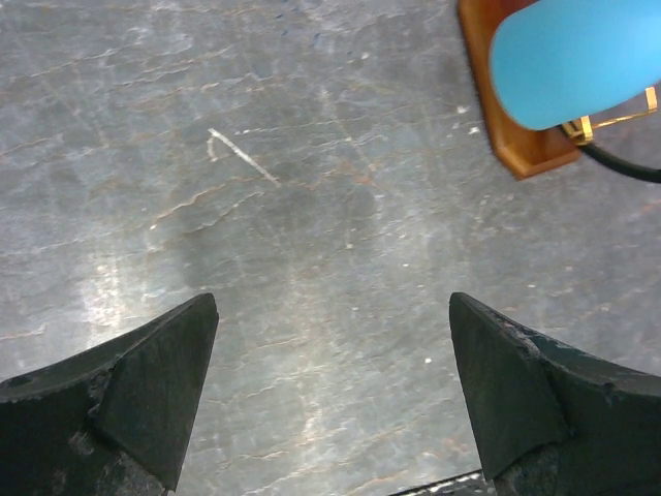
**Pick the nearer of the surface at column 603, row 340 and the surface at column 297, row 199. Answer in a sentence.**
Of the surface at column 603, row 340 and the surface at column 297, row 199, the shallower in depth is the surface at column 297, row 199.

**Is the surface at column 96, row 234 or the surface at column 158, row 439 the nearer one? Answer in a sentence.**
For the surface at column 96, row 234 versus the surface at column 158, row 439, closer to the camera is the surface at column 158, row 439.

**Of the surface at column 472, row 41 and the surface at column 164, row 206, is the latter farther from the camera?**
no

**From where this photo was taken, how far away is the surface at column 253, row 93? Give it in cm. Answer in a sentence.**
From the lens, the surface at column 253, row 93 is about 32.4 cm away.

**Please estimate how far the surface at column 603, row 340 lies from the surface at column 96, row 234. Give it in cm. Answer in a sentence.**
The vector from the surface at column 603, row 340 to the surface at column 96, row 234 has a length of 54.3 cm.

**Report the point-to-point distance between the surface at column 253, row 93 and the surface at column 472, row 41. Give it in cm. Answer in a sentence.**
The 3D distance between the surface at column 253, row 93 and the surface at column 472, row 41 comes to 22.3 cm.

